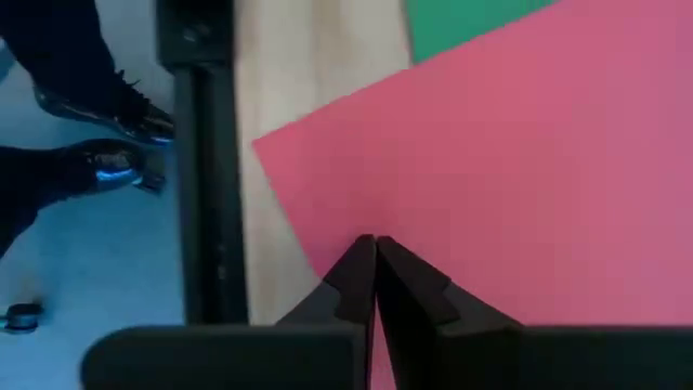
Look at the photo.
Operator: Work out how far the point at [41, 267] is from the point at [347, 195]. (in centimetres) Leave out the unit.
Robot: 94.3
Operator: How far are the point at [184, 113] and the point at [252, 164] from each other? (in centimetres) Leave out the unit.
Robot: 2.7
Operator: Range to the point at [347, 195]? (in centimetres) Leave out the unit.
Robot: 11.2
